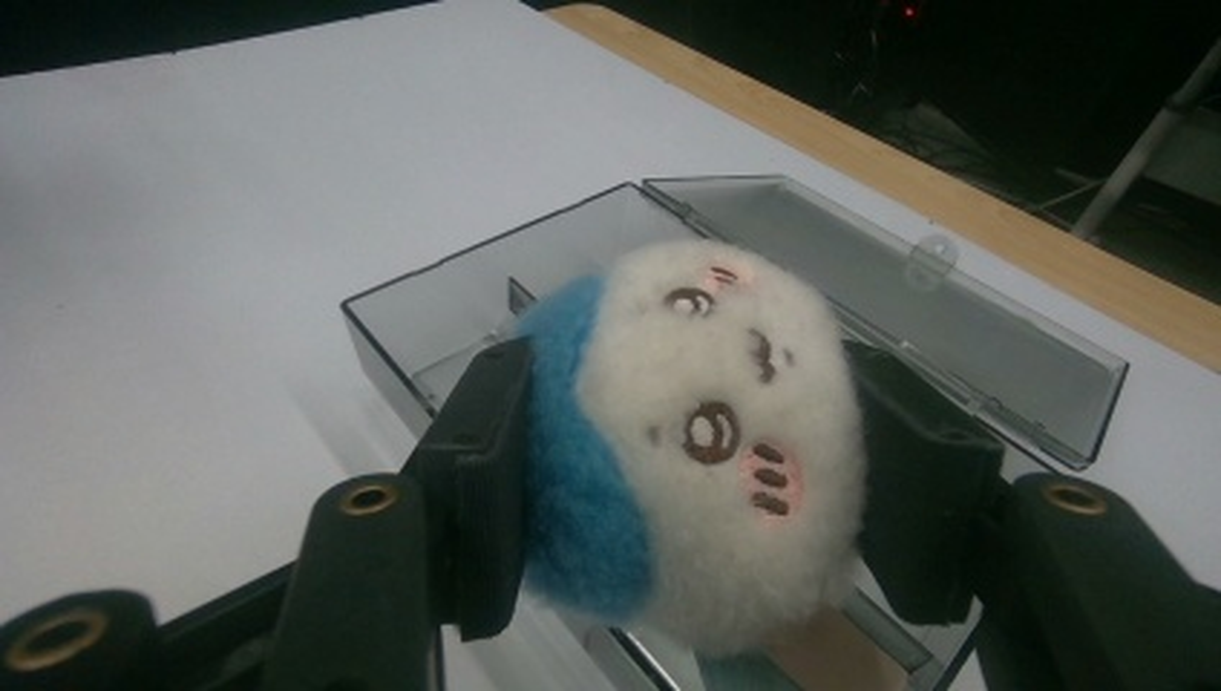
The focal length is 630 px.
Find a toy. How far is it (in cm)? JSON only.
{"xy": [698, 470], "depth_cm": 6.8}
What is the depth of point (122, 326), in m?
0.236
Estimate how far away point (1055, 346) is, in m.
0.273
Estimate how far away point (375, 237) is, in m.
0.288
